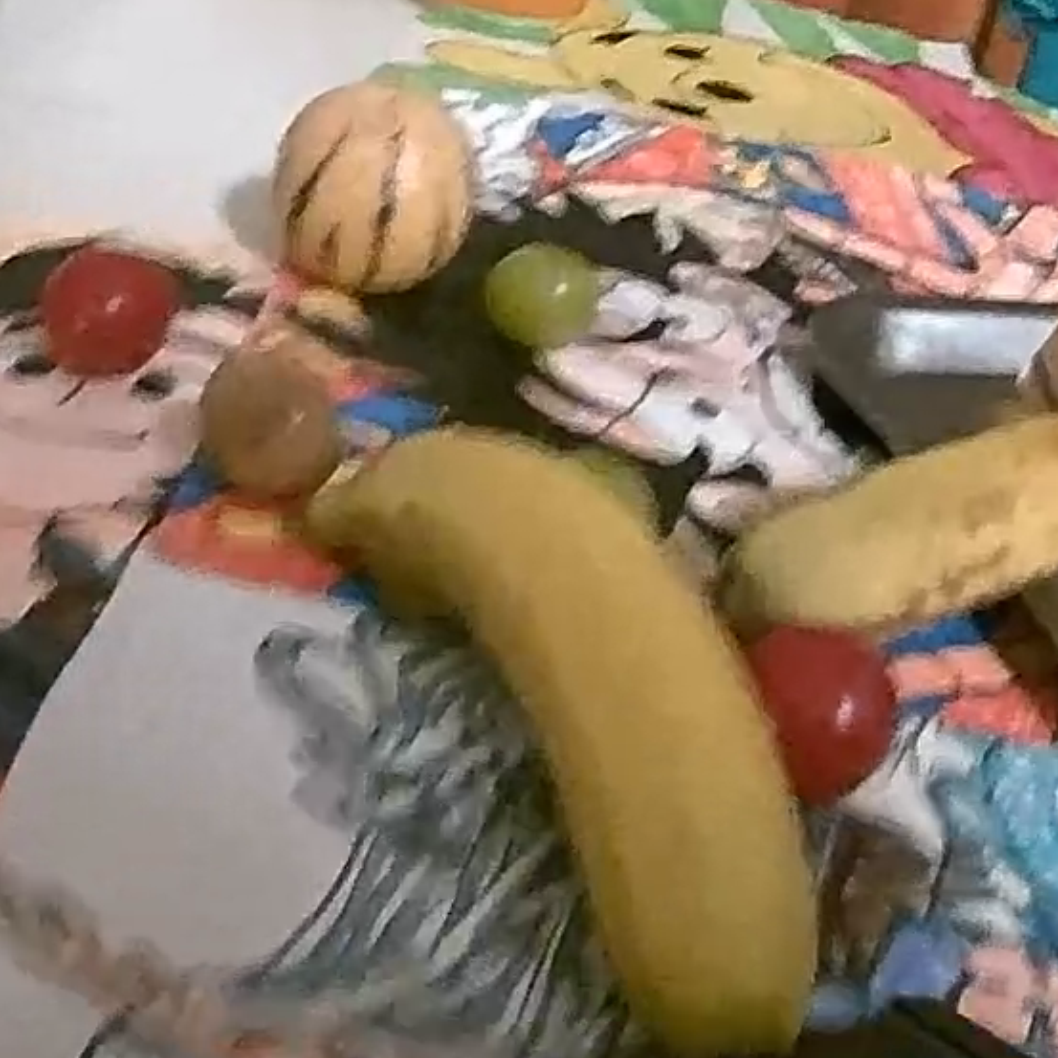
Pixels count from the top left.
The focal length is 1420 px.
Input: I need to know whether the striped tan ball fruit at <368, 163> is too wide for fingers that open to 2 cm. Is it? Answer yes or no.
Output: Yes
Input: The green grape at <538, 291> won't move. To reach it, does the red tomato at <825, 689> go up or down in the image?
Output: Up
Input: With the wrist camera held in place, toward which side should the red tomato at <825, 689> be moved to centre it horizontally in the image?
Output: Left
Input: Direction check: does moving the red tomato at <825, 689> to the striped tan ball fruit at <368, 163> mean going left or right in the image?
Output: Left
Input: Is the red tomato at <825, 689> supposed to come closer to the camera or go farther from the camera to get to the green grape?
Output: Farther
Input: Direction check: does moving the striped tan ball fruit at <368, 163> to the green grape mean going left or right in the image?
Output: Right
